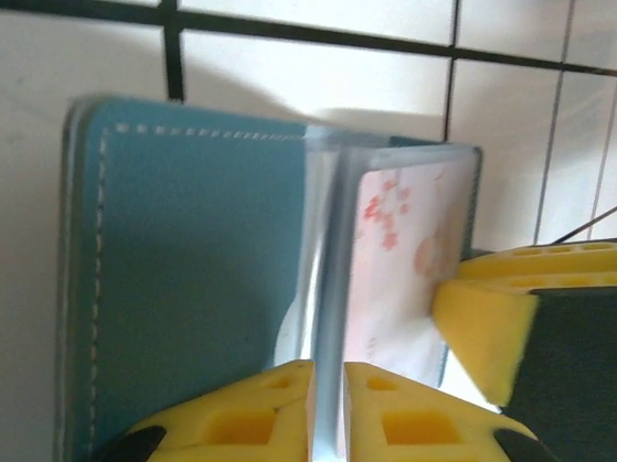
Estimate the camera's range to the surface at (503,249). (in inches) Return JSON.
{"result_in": 8.3}
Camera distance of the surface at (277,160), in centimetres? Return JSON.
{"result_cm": 9.7}
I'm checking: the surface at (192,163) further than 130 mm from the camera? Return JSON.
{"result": false}
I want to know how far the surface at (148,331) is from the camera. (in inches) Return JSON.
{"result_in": 3.0}
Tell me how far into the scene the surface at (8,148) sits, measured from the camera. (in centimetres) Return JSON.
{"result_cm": 7.2}
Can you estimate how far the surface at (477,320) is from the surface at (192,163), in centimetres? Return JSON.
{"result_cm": 9.1}
